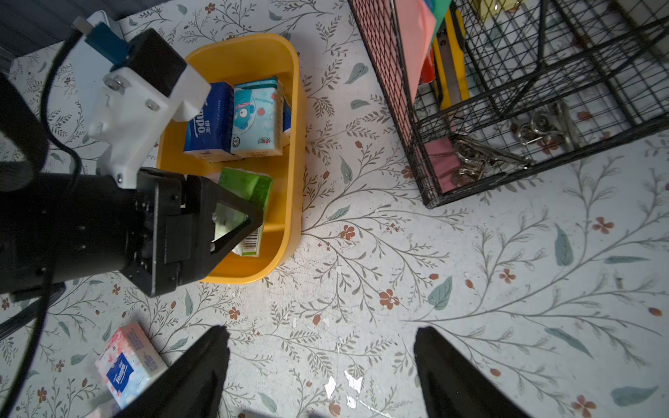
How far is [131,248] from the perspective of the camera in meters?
0.138

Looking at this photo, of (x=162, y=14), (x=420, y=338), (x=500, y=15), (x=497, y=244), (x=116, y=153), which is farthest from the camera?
(x=162, y=14)

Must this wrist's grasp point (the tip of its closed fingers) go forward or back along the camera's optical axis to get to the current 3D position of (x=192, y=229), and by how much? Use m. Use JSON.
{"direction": "forward", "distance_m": 0.053}

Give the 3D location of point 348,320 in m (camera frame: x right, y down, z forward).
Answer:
(0.026, 0.115, 0.251)

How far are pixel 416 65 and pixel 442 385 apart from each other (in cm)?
16.4

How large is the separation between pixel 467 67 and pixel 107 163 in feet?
1.119

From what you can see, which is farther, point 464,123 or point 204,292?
point 204,292

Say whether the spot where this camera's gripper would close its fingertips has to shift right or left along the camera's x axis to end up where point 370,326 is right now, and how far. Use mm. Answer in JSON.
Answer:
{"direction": "right", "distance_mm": 48}

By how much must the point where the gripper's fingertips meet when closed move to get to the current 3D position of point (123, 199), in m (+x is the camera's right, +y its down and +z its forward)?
(-0.120, -0.054, 0.045)

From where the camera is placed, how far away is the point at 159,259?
13.6cm

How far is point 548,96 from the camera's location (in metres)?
0.233

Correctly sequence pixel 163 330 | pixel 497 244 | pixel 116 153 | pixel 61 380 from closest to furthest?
pixel 116 153, pixel 497 244, pixel 163 330, pixel 61 380

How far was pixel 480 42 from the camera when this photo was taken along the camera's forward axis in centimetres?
26.1

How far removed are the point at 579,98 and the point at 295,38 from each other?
332mm

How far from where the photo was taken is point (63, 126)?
0.426 m

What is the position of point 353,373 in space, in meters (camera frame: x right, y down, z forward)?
(0.030, 0.162, 0.241)

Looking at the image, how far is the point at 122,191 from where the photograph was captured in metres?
0.143

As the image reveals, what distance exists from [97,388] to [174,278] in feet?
1.088

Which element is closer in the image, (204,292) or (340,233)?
(340,233)

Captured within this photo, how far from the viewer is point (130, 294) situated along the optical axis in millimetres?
328

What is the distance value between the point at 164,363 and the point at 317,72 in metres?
0.398

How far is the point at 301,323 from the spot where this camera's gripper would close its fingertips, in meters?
0.184

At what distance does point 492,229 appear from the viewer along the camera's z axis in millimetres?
233

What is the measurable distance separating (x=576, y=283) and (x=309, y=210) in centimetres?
26.1

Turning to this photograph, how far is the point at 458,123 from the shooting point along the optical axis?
250 millimetres

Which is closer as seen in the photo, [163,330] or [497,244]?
[497,244]

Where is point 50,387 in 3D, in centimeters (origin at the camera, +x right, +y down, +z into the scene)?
(-39.1, 24.4, 33.4)
